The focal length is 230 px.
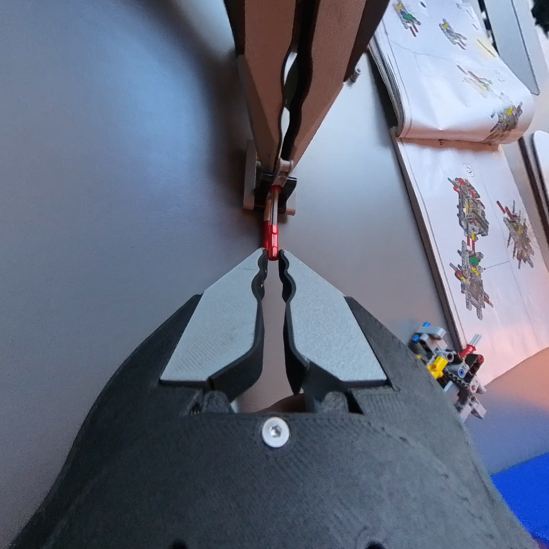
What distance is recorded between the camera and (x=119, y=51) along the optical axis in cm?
16.0

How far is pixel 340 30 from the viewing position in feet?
0.390

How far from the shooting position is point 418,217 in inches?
9.18

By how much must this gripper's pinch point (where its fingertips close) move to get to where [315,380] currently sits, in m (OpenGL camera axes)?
(0.012, -0.045, 0.085)

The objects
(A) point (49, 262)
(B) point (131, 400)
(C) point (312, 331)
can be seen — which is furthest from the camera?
(A) point (49, 262)

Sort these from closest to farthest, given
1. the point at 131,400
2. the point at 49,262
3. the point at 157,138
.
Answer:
the point at 131,400 → the point at 49,262 → the point at 157,138

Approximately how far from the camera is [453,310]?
0.727 feet

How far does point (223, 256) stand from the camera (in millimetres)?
162

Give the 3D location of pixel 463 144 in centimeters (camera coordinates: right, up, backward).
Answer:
(22.7, 15.5, -27.6)

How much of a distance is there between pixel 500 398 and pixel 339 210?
24.8cm

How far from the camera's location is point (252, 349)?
7.2 centimetres

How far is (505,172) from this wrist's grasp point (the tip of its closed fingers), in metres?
0.352

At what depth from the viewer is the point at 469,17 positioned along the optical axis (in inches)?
12.85

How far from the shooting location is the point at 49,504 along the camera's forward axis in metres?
0.043

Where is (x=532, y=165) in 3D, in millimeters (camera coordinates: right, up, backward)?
(378, 160, -337)

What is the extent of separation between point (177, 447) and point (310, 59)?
174 mm

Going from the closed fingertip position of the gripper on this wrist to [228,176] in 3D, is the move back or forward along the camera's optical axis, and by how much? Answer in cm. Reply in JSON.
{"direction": "forward", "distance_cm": 2.0}

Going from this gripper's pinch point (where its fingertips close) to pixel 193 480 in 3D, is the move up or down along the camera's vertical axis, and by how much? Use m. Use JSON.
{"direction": "down", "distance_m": 0.052}

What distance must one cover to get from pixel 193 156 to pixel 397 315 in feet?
0.692

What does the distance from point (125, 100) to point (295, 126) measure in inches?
4.65

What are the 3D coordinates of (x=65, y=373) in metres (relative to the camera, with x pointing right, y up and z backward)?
(-0.111, -0.052, -0.122)

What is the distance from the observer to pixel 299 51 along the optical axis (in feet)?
0.429

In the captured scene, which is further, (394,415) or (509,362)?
(509,362)

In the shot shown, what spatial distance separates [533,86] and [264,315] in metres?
0.598

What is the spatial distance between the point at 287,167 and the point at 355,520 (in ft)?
0.492

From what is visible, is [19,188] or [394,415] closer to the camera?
[394,415]

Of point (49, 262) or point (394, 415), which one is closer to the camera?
point (394, 415)
